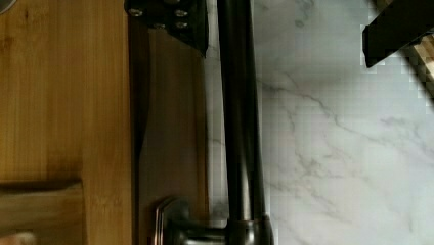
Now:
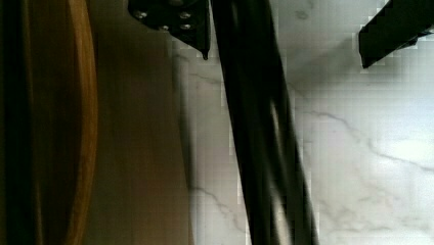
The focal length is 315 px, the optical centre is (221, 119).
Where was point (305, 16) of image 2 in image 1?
[301, 25]
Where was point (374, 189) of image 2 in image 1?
[335, 150]
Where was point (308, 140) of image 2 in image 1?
[294, 114]
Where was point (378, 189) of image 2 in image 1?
[338, 150]
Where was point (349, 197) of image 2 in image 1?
[318, 154]
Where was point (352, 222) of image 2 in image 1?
[318, 170]
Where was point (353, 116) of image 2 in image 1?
[327, 99]
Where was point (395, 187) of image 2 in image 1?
[350, 149]
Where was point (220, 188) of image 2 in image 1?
hidden
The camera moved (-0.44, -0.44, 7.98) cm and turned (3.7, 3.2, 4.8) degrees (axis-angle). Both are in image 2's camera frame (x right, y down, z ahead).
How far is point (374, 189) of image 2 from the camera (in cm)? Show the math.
In image 1: (335, 150)
Lens distortion: small
Corrected for the turn = (335, 150) rotated by (-3.7, -3.2, -4.8) degrees = (319, 161)
Shift in x = 319 - 374 = -55 px
Pixels from centre = 319 - 221 = 98 px
Depth = (focal length · move right - pixels from centre · move ahead) / shift = (315 · (-0.44) - 98 · 7.98) / (-55) = (-138.6 - 782.04) / (-55) = -920.64 / (-55) = 16.7 cm
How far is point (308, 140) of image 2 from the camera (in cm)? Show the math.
In image 1: (294, 114)
Lens distortion: small
Corrected for the turn = (294, 114) rotated by (-3.7, -3.2, -4.8) degrees = (276, 129)
Shift in x = 276 - 308 = -32 px
Pixels from centre = 276 - 221 = 55 px
Depth = (focal length · move right - pixels from centre · move ahead) / shift = (315 · (-0.44) - 55 · 7.98) / (-32) = (-138.6 - 438.9) / (-32) = -577.5 / (-32) = 18.0 cm
